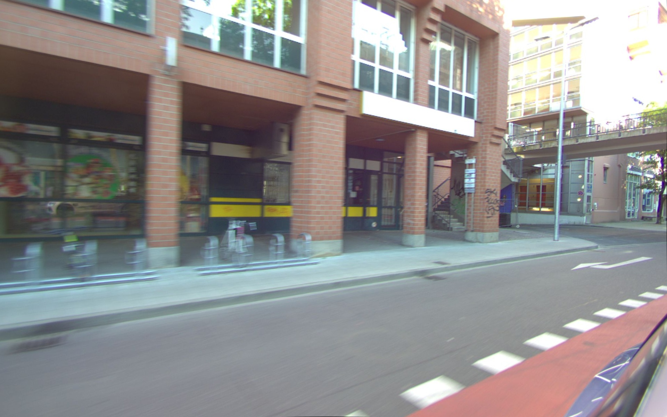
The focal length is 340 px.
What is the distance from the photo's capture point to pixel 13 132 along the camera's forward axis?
8.53 m

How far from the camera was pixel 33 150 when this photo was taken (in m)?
10.9

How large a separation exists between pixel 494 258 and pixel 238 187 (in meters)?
8.23

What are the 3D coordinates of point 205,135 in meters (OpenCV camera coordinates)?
(-3.97, -2.13, 11.12)

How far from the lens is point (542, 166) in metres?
30.7

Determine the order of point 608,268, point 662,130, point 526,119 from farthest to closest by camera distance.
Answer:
point 526,119, point 662,130, point 608,268

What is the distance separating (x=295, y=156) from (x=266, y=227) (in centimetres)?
425

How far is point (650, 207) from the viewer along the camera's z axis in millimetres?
41345

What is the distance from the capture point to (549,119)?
3057 cm

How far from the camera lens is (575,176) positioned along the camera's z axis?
103 feet

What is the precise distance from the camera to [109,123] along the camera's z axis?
9664 mm

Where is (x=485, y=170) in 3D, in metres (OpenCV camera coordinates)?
(5.77, -1.21, 12.75)

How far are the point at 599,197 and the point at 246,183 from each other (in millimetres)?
30821

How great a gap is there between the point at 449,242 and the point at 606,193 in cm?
2637

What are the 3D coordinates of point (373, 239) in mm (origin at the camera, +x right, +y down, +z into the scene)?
(1576, 1177, 12141)

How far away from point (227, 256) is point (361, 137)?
732 cm

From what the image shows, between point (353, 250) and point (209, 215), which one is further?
point (209, 215)

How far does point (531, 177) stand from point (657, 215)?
49.5 feet

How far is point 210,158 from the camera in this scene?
1119 cm

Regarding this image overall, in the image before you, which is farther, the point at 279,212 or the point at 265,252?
the point at 279,212

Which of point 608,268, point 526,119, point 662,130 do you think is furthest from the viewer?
point 526,119

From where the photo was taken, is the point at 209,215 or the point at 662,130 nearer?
the point at 209,215

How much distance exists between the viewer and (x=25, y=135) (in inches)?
341
